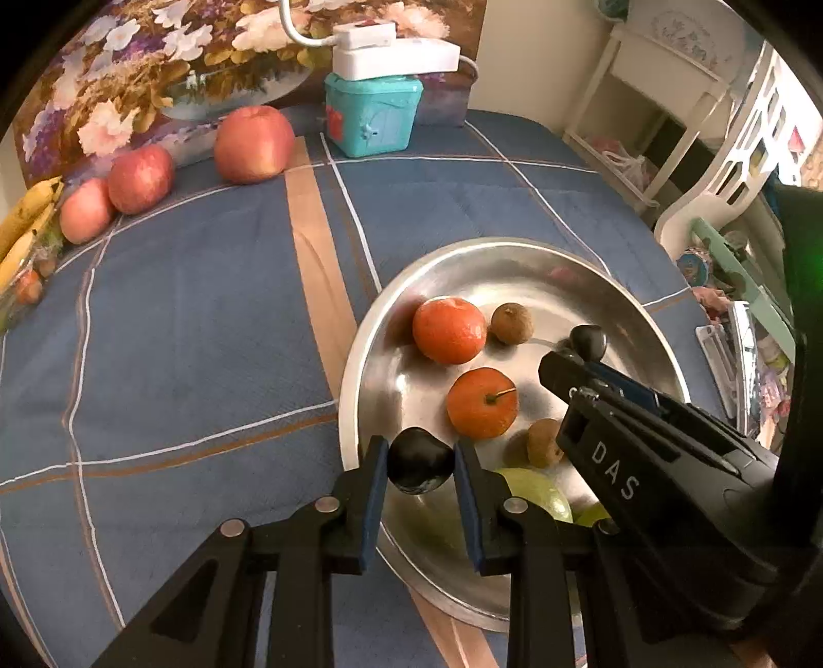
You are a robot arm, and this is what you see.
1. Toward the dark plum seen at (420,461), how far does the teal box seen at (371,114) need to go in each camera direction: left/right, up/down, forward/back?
4.0 cm right, then 25.1 cm down, then 10.5 cm back
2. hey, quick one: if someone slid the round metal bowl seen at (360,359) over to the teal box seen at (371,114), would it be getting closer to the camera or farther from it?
farther
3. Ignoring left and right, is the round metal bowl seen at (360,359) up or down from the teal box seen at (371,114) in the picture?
down
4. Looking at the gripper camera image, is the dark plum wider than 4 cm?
no
